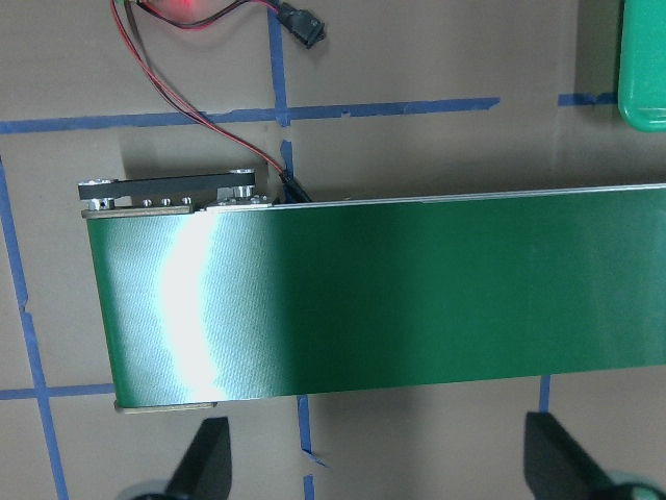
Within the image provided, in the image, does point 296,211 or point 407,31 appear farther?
point 407,31

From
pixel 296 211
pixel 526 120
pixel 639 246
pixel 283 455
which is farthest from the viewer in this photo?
pixel 283 455

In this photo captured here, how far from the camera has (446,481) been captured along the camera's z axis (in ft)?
1.627

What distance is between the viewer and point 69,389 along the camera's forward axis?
449mm

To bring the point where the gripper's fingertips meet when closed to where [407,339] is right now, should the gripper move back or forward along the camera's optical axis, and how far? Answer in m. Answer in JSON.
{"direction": "forward", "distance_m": 0.217}

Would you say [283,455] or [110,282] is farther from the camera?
[283,455]

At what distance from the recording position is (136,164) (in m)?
0.406

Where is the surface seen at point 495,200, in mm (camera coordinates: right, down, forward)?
(118, -38, 356)

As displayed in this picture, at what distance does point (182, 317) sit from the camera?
36.3 centimetres

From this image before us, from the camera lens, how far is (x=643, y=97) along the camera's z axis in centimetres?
41.5

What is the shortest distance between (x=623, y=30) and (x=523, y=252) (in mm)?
201

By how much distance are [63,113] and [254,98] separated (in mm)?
155

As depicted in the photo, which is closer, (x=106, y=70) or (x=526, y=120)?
(x=106, y=70)

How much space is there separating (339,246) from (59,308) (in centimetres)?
26.6

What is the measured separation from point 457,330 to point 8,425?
0.424 metres

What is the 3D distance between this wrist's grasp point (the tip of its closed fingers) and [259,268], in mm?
214

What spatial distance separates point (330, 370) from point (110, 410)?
230 millimetres

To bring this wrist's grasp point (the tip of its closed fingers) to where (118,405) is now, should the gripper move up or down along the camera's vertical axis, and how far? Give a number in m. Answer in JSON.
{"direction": "down", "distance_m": 0.063}

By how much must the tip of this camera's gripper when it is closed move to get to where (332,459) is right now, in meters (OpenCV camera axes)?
(-0.016, 0.150, 0.322)

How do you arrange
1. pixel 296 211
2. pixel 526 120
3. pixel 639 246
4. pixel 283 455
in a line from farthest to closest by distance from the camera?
pixel 283 455 > pixel 526 120 > pixel 639 246 > pixel 296 211

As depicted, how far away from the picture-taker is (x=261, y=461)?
47.8 cm

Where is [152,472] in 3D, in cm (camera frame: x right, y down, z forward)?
(-18.0, 21.7, 47.4)

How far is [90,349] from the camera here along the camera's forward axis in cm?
44.1

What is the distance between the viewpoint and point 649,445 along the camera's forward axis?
0.501 m

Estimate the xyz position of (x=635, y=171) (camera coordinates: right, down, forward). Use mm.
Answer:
(270, -73, 434)

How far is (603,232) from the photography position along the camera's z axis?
36.9 cm

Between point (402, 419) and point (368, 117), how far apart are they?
11.41 inches
